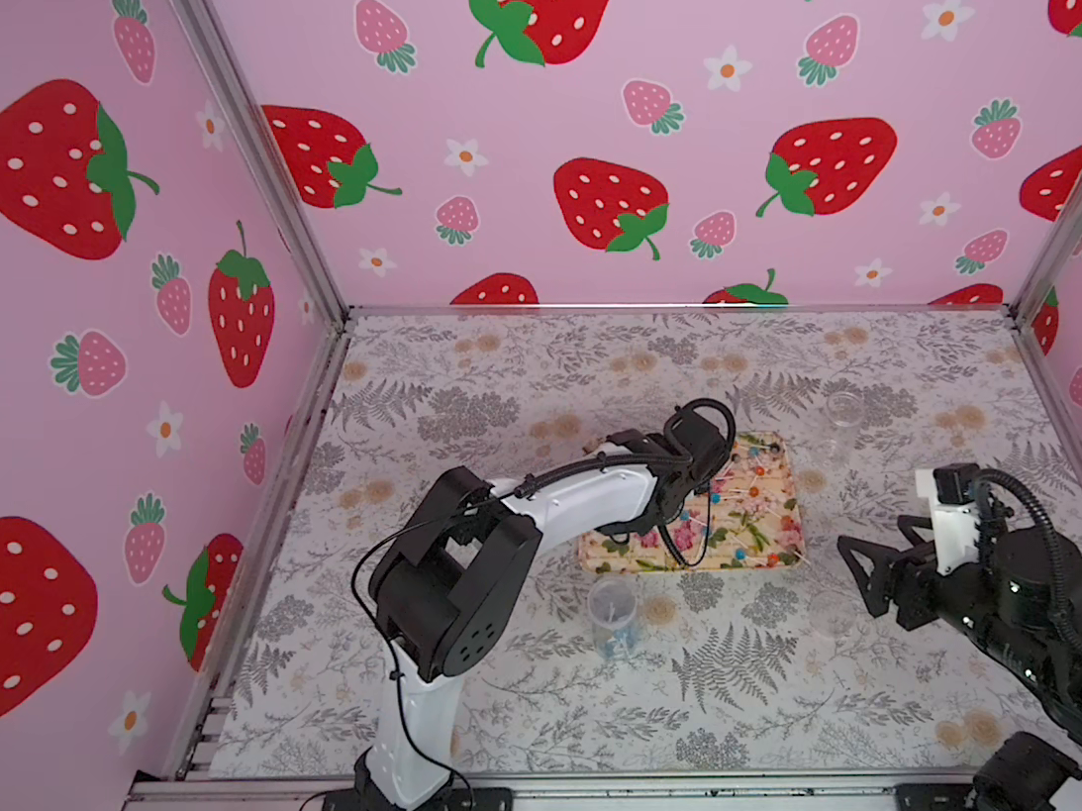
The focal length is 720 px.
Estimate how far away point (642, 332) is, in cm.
121.4
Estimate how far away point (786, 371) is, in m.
1.159
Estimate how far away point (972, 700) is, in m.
0.841
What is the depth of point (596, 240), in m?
1.171
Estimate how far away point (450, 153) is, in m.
1.050
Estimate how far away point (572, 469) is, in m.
0.613
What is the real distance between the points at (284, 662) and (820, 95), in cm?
99.3
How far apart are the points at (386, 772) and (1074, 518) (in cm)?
90.9
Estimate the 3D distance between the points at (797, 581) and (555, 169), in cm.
67.7
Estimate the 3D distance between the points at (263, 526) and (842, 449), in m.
0.842
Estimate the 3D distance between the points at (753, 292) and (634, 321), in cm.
21.8
